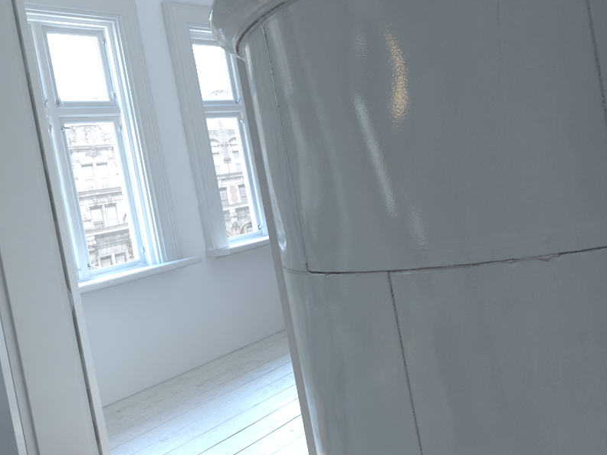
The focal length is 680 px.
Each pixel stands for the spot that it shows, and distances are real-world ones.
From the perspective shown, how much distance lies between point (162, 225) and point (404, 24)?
3888mm

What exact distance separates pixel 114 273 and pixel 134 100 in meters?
1.13

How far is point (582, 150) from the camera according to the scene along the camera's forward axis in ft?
2.09

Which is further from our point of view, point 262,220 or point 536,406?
point 262,220

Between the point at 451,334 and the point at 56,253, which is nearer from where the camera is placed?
the point at 451,334

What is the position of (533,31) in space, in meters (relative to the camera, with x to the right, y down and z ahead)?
(0.21, -0.18, 0.63)

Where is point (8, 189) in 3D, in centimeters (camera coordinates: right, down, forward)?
(-109, -14, 245)

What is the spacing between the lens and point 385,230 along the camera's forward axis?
0.72 metres

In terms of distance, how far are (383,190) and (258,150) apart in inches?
34.8

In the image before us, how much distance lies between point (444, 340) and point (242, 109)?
4770 millimetres

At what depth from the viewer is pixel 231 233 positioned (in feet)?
16.9

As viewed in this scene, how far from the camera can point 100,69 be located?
4.34 m

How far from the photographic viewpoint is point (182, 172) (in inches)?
185

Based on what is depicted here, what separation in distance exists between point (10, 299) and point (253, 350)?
8.46 ft

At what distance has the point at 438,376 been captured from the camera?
709 millimetres

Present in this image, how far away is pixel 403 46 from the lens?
678mm

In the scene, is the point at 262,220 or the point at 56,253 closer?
the point at 56,253

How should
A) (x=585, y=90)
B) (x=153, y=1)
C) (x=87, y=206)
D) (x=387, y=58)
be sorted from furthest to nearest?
(x=153, y=1) → (x=87, y=206) → (x=387, y=58) → (x=585, y=90)

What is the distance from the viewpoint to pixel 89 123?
4.21 meters

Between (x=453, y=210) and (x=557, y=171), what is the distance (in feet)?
0.33

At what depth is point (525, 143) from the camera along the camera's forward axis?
65 cm

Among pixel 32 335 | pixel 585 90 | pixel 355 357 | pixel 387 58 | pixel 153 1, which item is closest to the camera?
pixel 585 90

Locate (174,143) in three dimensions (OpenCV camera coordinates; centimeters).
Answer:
(-90, -58, 467)
